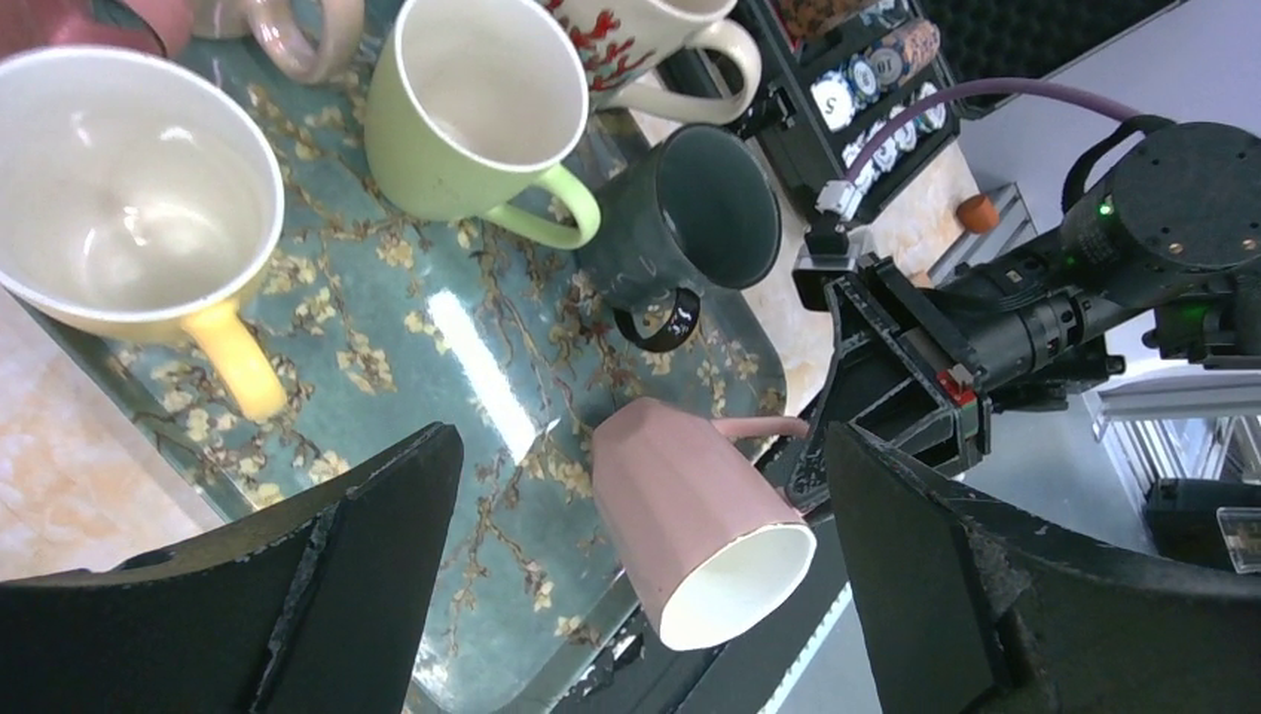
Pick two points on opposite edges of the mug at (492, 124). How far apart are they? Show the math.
Real size ~ 9.6 cm
Edges: (365, 124), (585, 124)
Size in the image = 585 - 365 = 220 px
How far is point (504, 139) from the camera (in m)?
0.317
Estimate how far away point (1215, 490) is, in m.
0.755
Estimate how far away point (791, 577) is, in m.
0.311
